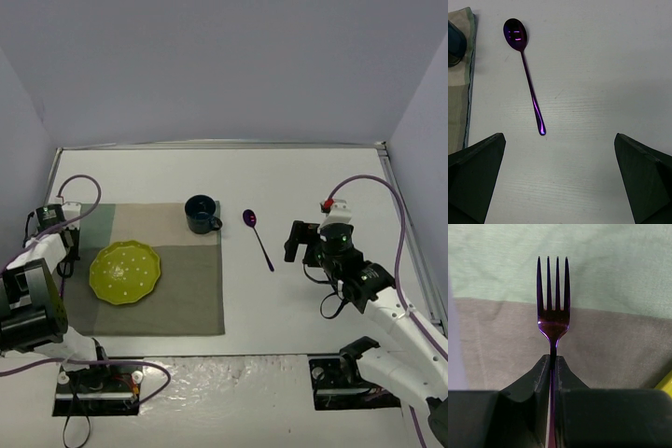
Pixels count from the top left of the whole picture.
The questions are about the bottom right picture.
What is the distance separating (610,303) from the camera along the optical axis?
0.137 metres

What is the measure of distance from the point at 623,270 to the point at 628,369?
0.253ft

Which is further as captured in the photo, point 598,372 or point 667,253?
point 598,372

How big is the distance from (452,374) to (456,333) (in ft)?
0.208

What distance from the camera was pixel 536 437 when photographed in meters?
0.072

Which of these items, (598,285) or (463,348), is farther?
(463,348)

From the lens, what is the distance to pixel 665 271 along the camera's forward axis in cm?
12.1

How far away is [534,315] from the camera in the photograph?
0.157 m

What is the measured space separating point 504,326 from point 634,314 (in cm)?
11.2

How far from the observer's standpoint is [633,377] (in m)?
0.149

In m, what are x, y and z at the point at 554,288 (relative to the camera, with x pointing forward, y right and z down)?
(0.144, -0.004, -0.038)

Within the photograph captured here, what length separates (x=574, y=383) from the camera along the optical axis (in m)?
0.088

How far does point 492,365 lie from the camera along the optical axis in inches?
7.35

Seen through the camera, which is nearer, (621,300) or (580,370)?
(621,300)

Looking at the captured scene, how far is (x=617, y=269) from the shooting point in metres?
0.128

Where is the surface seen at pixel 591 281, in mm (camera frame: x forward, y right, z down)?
(135, 24, -40)

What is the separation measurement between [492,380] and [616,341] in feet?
0.437
